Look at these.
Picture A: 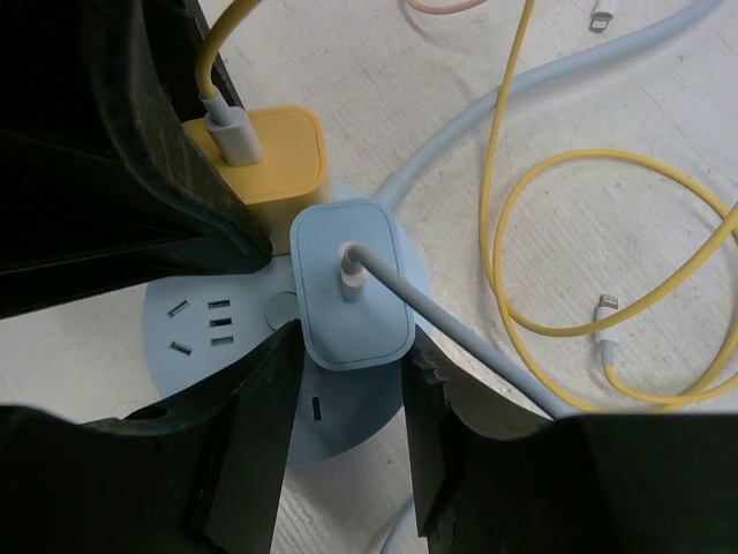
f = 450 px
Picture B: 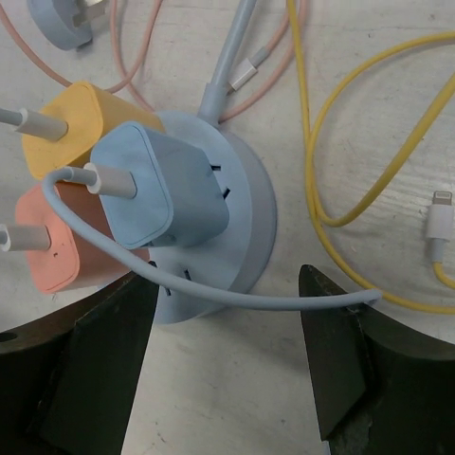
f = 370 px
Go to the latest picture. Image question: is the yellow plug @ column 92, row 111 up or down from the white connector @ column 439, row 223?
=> up
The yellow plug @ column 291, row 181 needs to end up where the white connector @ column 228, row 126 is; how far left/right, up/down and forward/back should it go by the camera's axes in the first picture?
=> 1.2 centimetres to the left / 1.0 centimetres up / 1.3 centimetres back
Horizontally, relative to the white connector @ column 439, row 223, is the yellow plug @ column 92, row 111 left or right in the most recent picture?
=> left
